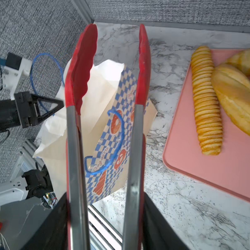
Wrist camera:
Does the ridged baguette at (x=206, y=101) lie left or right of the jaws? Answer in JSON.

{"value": "right"}

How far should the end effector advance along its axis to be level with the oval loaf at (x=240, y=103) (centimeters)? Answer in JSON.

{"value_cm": 24.5}

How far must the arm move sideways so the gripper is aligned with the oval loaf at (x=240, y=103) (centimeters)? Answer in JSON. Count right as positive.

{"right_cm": 32.1}

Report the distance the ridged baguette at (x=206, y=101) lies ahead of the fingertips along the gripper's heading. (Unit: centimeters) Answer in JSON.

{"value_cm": 31.7}

